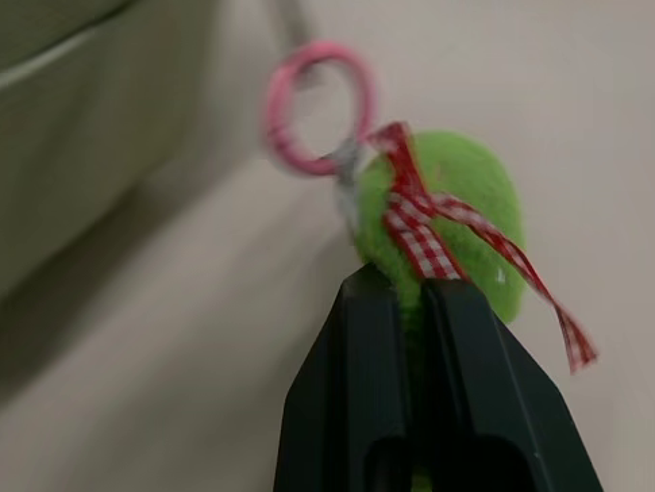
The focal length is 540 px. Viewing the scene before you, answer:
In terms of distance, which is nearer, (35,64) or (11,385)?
(35,64)

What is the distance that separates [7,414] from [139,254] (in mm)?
51

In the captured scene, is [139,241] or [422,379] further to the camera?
[139,241]

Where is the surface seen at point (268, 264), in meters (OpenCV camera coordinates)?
(-0.018, 0.005, 0.163)

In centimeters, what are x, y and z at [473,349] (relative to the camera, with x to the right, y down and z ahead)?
(1.9, 1.3, 6.9)

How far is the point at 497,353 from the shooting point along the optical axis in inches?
2.72

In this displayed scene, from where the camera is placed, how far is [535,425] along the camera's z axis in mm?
63

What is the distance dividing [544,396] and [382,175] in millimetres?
54

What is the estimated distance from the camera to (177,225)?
0.539ft

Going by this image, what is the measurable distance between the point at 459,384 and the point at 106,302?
10.8cm

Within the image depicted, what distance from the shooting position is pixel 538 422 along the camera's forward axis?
6.3cm

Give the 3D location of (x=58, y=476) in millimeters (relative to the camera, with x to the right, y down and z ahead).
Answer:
(-58, 49, 118)

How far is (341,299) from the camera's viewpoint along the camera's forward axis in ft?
0.26

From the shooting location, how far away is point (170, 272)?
0.507ft

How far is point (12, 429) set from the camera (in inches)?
4.78

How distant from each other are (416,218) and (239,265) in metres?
0.08

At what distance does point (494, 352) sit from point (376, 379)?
1.6 centimetres

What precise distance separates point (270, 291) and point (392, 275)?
0.07 metres

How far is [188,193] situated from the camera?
0.17 m

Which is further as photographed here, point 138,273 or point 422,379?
point 138,273

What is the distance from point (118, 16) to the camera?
0.328ft
